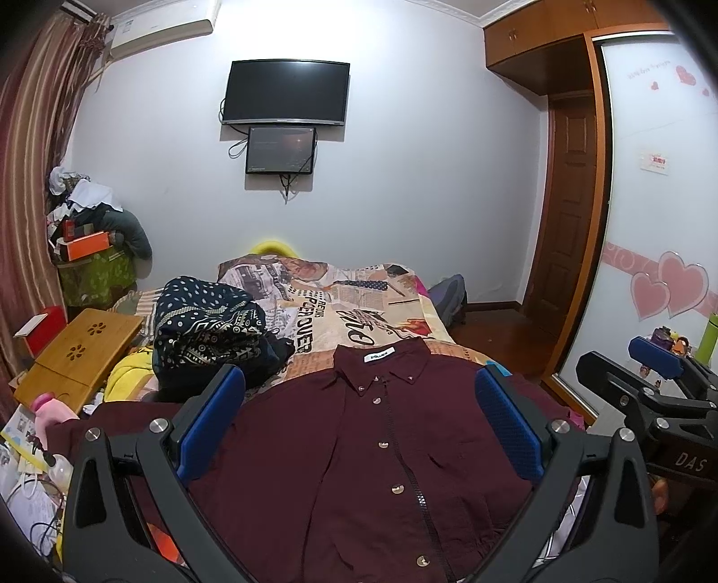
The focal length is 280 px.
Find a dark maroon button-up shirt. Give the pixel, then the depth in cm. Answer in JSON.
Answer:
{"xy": [359, 448], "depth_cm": 31.9}

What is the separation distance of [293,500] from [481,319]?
2105mm

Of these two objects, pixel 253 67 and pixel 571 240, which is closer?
pixel 253 67

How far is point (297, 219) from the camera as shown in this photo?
161.9 centimetres

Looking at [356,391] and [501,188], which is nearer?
[356,391]

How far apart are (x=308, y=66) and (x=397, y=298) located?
143.1 centimetres

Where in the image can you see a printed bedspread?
[350, 305]

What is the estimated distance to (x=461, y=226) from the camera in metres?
1.898

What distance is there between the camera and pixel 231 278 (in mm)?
815

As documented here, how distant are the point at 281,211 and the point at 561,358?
1.823 m

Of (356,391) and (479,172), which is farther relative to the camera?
(479,172)

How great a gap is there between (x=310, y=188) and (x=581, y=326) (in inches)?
67.48

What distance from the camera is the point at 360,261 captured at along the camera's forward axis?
1.819m

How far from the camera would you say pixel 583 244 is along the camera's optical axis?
1536mm

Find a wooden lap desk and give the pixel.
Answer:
(76,350)

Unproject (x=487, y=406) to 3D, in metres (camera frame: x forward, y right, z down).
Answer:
(0.096, 0.052, 0.048)

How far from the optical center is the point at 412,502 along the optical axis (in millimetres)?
214

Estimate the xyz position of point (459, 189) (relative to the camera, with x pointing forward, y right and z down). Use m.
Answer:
(1.789, 0.710, -0.711)

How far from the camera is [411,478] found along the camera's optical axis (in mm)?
245

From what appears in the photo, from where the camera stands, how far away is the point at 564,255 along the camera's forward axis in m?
1.731
